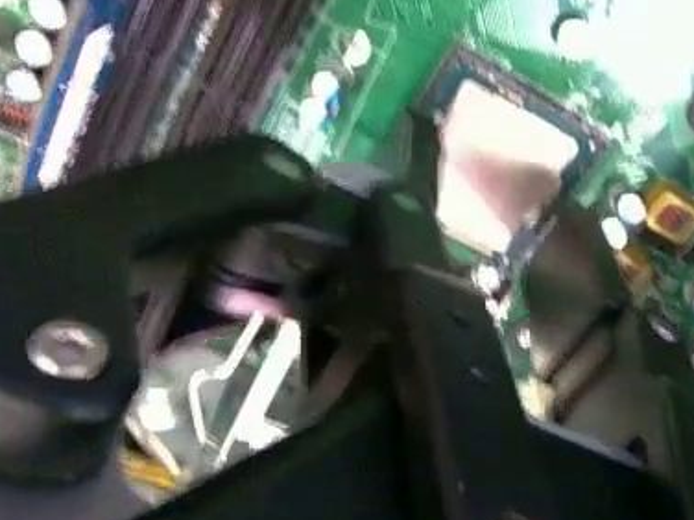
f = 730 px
What's the depth of the spot at (x=665, y=106) in this frame, in millimetres? Number only. -> 156
How far does the camera sit from the spot at (x=554, y=297), in millimetres? Number only. -> 146
Has the spot at (x=264, y=225) got more than 40 mm of space between it and the camera? Return a boolean. -> true
Guess how far the spot at (x=187, y=314) is from the lens. [millimetres] Number only. -> 106
